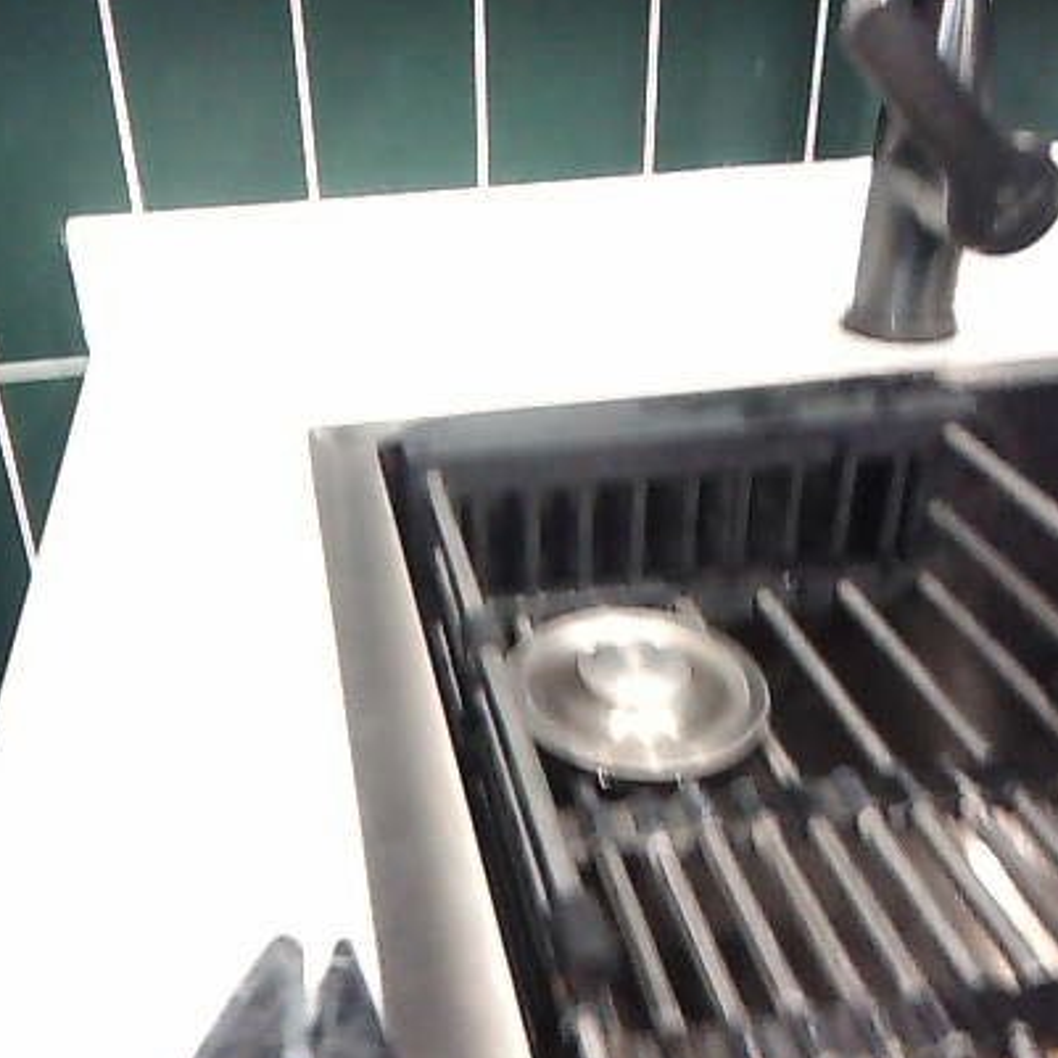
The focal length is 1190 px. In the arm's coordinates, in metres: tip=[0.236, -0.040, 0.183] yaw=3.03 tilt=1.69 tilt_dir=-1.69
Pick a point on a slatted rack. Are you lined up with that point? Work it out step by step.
Slatted rack: pixel (829, 842)
Spot straight below the gripper: below the image
Gap right in the image ≈ 0.110 m
Gap up in the image ≈ 0.211 m
Image right, in the arm's axes = (cos(yaw), sin(yaw)) = (cos(3.03), sin(3.03)) = (-0.994, 0.111)
Image up, in the arm's axes = (-sin(yaw), cos(yaw)) = (-0.111, -0.994)
Move = gap right × image right + gap up × image up = 0.110 × (-0.994, 0.111) + 0.211 × (-0.111, -0.994) = (-0.133, -0.198) m
Goal = tip + move = (0.236, -0.040) + (-0.133, -0.198) = (0.103, -0.238) m
Distance to move = √((-0.133)² + (-0.198)²) = 0.239 m
Lined up (within 0.02 m)? 0.239 ≥ 0.02, so no
